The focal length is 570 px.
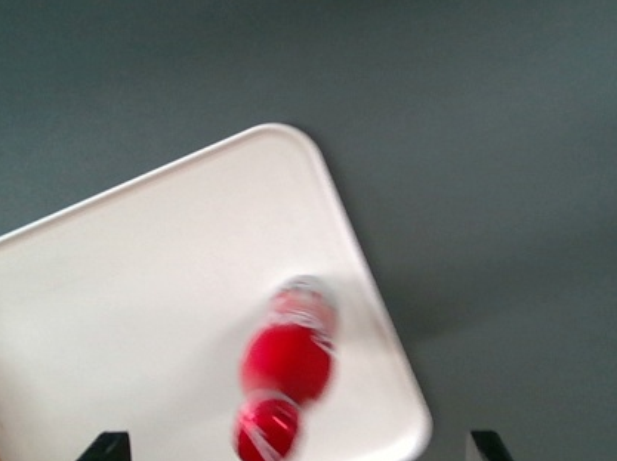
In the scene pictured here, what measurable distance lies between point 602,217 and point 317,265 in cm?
20.4

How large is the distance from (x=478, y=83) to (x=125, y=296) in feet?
0.954

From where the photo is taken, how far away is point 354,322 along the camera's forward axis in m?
0.410

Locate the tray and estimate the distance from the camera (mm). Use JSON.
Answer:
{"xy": [117, 333], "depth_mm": 421}

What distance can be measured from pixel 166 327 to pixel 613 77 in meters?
0.358

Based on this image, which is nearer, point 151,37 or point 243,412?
point 243,412

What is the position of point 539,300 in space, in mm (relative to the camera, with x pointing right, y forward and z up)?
(166, 402, -51)

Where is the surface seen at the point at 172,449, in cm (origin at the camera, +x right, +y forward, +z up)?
(-10.3, 43.1, -16.7)

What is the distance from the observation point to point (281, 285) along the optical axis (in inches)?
16.12

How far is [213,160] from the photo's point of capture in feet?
1.314

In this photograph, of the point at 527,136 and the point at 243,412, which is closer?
the point at 243,412

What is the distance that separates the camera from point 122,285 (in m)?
0.416

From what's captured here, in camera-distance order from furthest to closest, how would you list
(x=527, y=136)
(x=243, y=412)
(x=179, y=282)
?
(x=179, y=282) > (x=527, y=136) > (x=243, y=412)

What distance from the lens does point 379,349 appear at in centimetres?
41.2

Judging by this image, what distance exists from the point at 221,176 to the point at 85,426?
0.714 feet

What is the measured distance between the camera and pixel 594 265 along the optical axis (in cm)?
39.7

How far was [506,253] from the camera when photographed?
0.399 m

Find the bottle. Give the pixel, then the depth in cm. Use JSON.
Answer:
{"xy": [287, 364], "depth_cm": 27.4}

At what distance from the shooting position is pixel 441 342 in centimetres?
41.0
